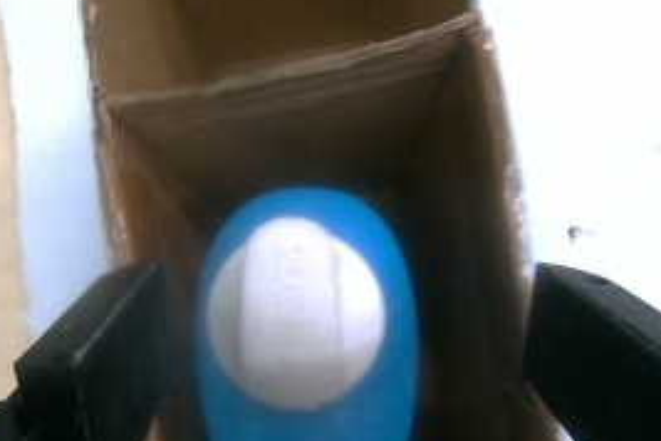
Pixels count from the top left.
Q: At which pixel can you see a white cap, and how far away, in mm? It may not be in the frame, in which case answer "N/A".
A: (303,362), 91 mm
